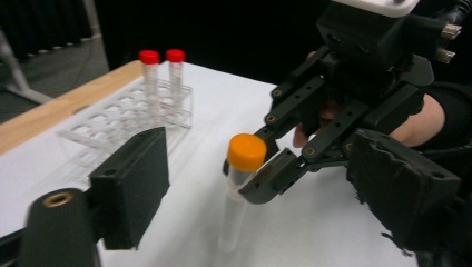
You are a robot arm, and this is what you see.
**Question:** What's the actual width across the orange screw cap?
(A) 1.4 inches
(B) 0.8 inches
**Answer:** (B)

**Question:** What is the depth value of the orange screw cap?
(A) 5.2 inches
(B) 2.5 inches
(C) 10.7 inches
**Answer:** (A)

